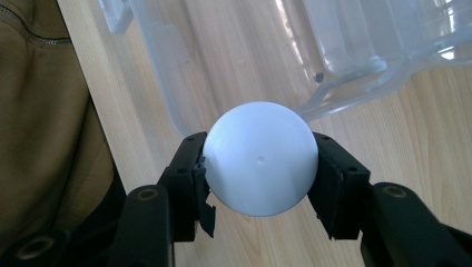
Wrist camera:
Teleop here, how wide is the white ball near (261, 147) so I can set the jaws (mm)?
approx. 35 millimetres
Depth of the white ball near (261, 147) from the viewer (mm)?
approx. 72 millimetres
